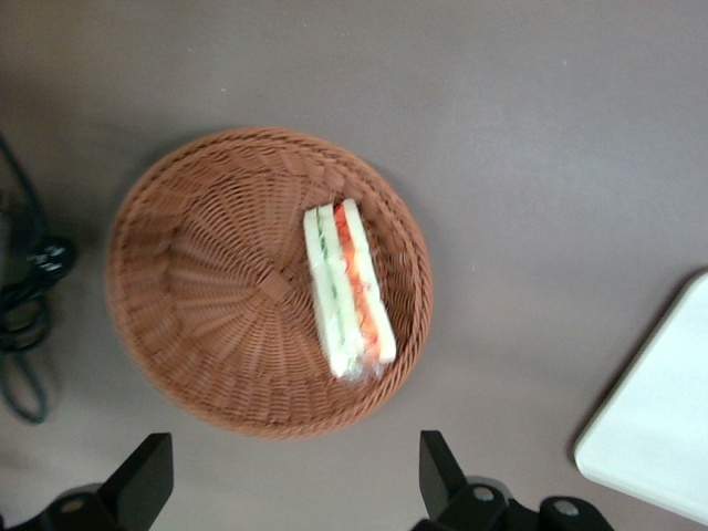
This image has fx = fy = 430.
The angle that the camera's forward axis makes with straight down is 16°.
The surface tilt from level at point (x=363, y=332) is 40°.
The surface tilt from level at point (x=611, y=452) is 1°.
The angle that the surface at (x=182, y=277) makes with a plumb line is 87°.
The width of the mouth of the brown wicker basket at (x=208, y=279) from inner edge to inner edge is 27.2 cm.
